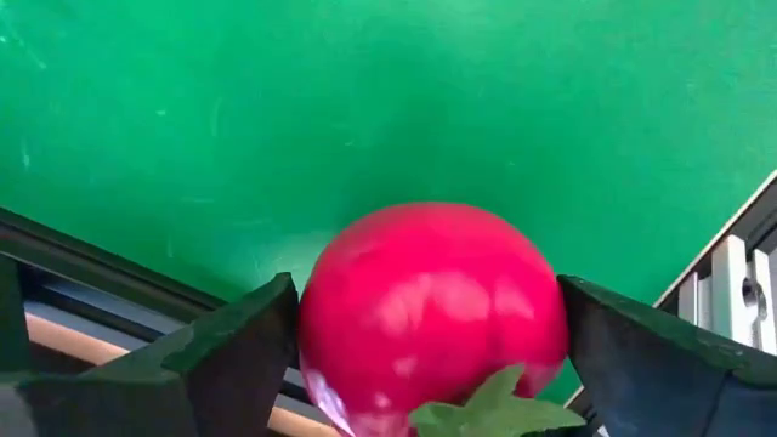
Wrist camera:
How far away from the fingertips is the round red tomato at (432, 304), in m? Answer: ~0.03 m
